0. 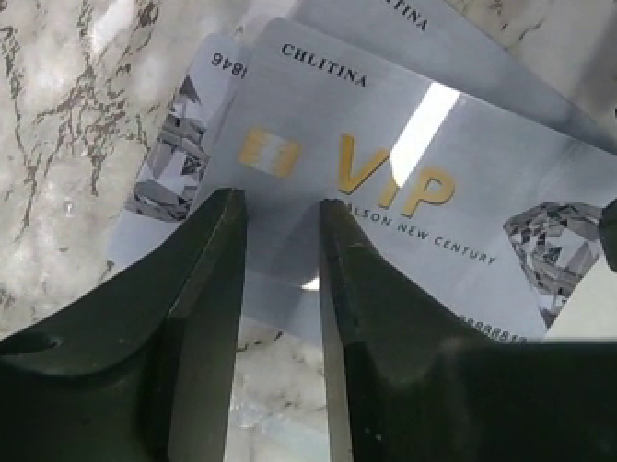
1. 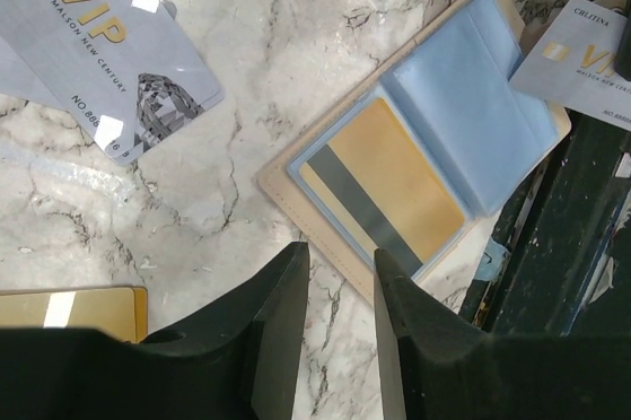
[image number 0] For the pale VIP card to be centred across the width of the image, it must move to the left.
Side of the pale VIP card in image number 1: left.
